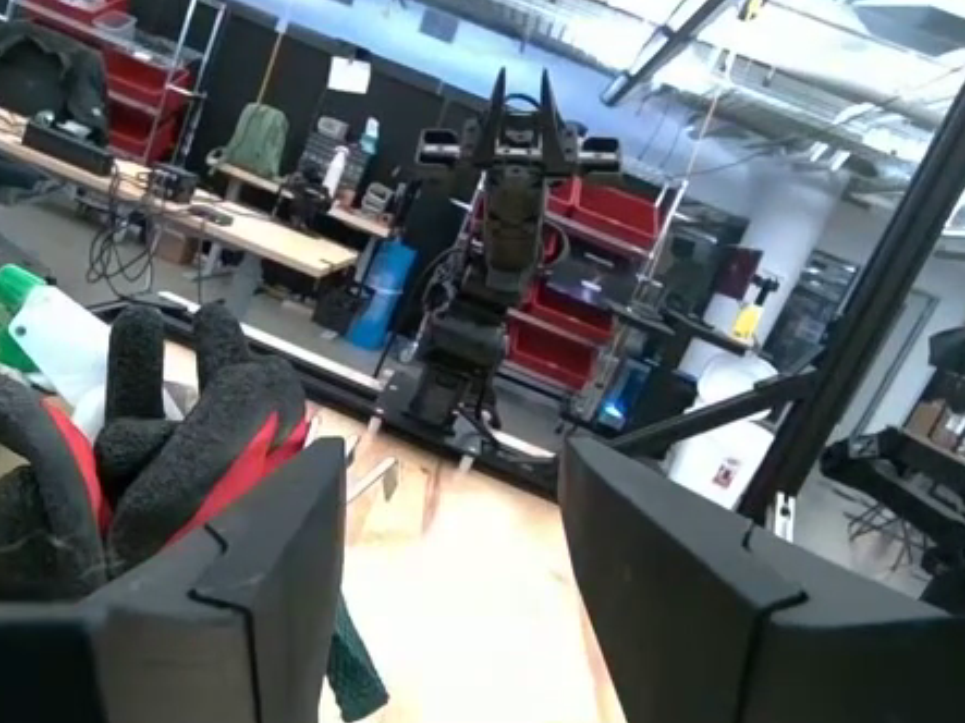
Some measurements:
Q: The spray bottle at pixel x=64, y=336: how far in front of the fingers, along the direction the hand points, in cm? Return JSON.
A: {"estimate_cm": 14.6}
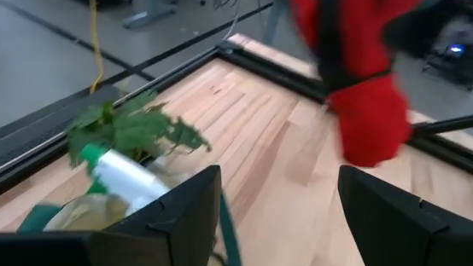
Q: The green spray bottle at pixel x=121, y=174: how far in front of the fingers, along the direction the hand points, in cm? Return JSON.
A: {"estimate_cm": 9.3}
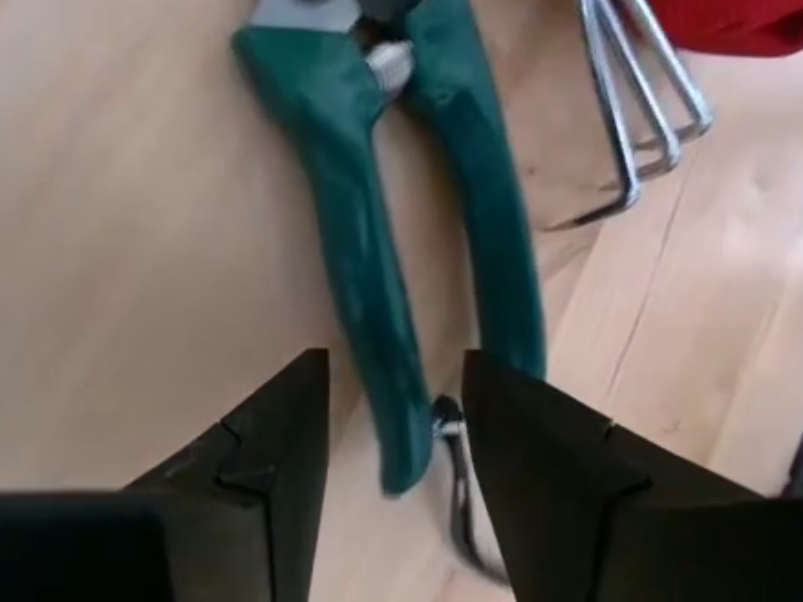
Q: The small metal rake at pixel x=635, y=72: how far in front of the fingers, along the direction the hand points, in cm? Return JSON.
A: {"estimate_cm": 6.1}
